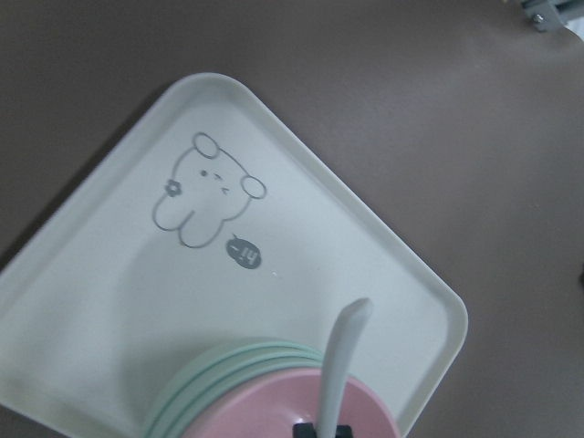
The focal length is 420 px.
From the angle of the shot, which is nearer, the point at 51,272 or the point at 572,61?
the point at 51,272

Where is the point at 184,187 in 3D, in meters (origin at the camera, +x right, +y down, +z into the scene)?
(-0.067, -0.021, 0.263)

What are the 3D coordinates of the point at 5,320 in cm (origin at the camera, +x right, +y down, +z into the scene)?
(-15.5, 5.4, 22.9)

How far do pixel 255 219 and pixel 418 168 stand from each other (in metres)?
0.142

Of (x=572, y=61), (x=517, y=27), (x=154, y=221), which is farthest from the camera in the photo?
(x=572, y=61)

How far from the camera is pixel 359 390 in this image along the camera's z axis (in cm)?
22.1

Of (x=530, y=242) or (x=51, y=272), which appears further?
(x=530, y=242)

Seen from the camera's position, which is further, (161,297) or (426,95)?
(426,95)

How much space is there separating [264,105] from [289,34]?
5.4 centimetres

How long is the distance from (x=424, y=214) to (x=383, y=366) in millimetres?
126

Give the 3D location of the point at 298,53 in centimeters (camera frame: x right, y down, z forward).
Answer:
(0.4, -11.4, 28.7)

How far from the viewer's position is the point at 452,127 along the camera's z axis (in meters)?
0.347

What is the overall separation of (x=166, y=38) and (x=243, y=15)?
0.052 meters

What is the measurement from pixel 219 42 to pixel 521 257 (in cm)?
32.6

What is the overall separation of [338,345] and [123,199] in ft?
0.516

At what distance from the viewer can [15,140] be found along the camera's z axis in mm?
225

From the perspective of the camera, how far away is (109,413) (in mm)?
256

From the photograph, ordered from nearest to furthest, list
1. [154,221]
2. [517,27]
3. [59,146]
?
[59,146], [154,221], [517,27]

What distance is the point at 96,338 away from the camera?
0.249 m

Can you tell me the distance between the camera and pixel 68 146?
9.28 inches

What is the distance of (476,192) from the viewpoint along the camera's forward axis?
365 mm

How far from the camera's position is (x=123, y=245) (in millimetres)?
251

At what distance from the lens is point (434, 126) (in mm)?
340
